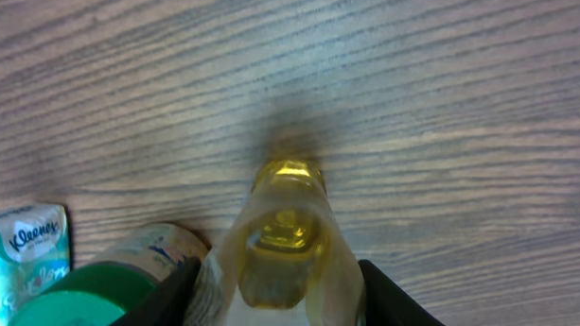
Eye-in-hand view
Find the distance between the point at (43, 46) and the camera. In inches, please. Answer in JSON. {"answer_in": 7.4}
How far from the camera would you say the point at (314, 79) is, in inches? Answer in JSON. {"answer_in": 7.3}
So how far away from us is the point at (21, 142) in this picture, in inches? Answer in JSON. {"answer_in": 7.8}
Is the point at (220, 197) nearer the camera than the point at (128, 265), or is it the reverse? Answer in JSON. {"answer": "point at (128, 265)"}
i need the depth for the point at (49, 157)
In inches, please. Answer in JSON. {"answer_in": 7.8}
